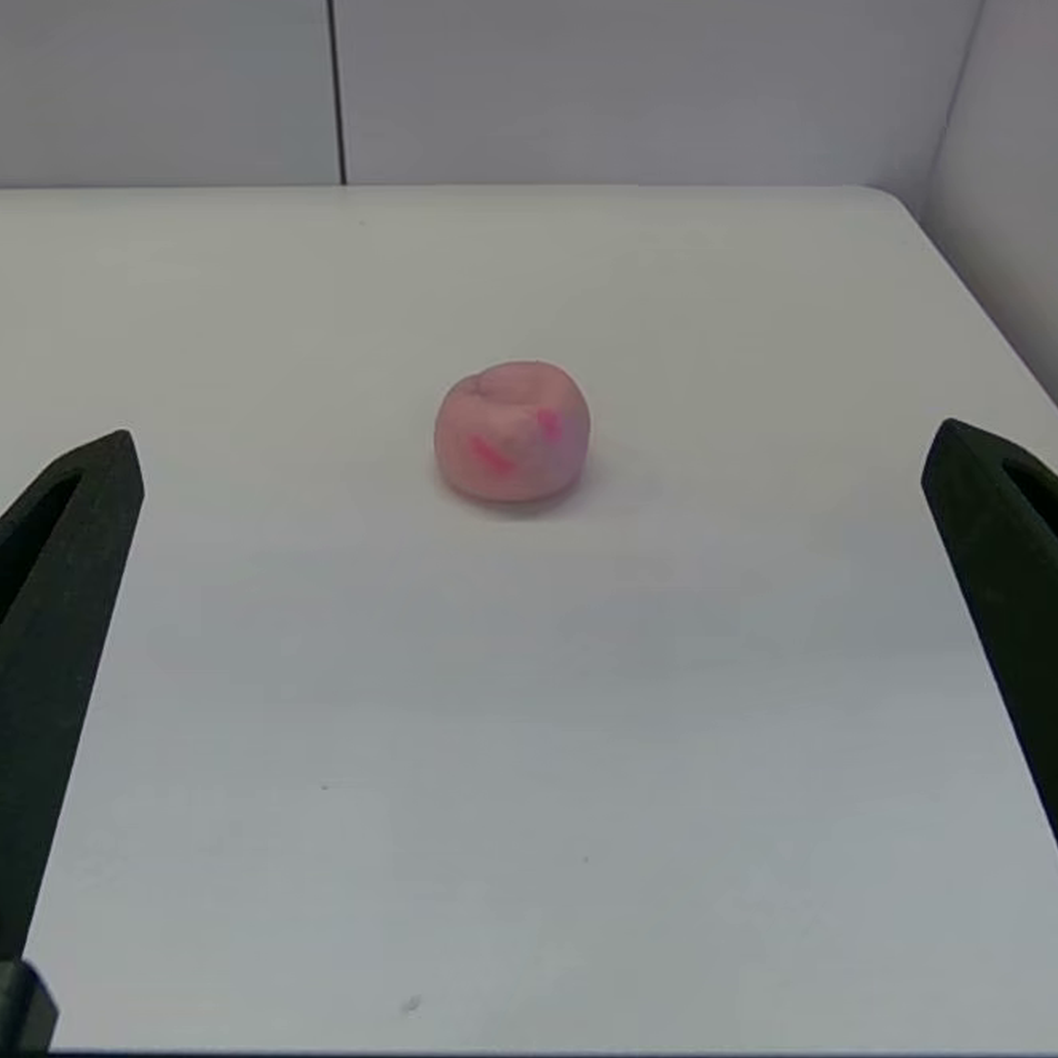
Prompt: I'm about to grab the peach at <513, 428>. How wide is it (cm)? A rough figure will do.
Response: Around 6 cm across.

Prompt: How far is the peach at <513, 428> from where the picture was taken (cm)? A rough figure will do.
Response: The peach at <513, 428> sits about 39 cm away.

